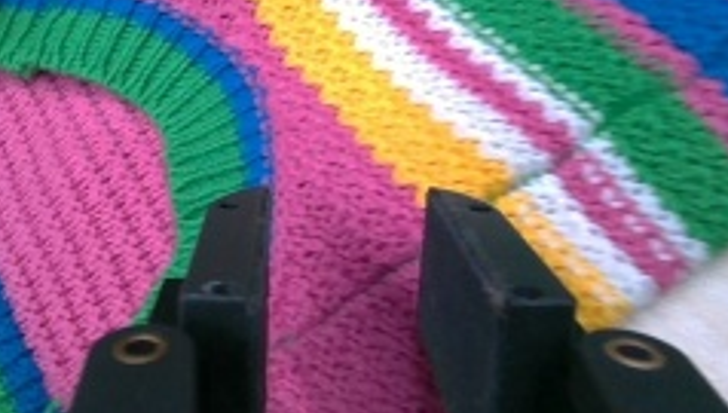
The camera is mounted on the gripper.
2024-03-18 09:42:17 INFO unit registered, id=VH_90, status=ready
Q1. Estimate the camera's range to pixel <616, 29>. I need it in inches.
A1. 5 inches.

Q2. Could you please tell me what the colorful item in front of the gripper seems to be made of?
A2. It seems to be made of knitted yarn.

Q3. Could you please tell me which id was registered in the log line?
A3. VH_90

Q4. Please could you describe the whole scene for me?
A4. Two dark gripper jaws with round fittings are seen at the bottom of the view, over a brightly colored knitted item. The knit is mostly pink, with yellow, white and green stripes and a ribbed green curved band edged in blue. A pale surface is visible at the lower right.

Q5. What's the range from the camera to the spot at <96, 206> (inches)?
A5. 5 inches.

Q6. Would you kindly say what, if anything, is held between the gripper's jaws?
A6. The jaws are open and don't appear to be gripping anything, though knitted fabric lies just beyond them.

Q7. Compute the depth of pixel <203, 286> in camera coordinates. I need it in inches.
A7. 3 inches.

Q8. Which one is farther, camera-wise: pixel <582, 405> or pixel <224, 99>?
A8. Pixel <224, 99>.

